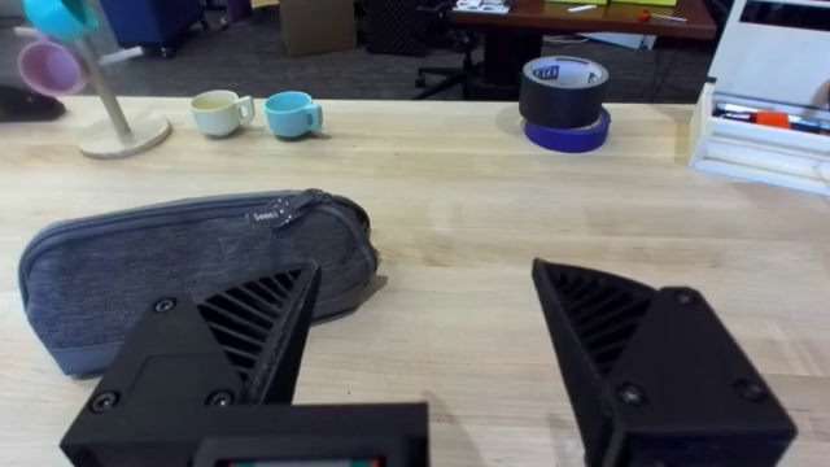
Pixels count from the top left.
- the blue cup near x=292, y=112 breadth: 6.4 cm
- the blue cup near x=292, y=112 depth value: 53.8 cm
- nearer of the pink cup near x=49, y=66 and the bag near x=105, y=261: the bag
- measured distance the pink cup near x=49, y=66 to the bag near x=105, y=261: 34.7 cm
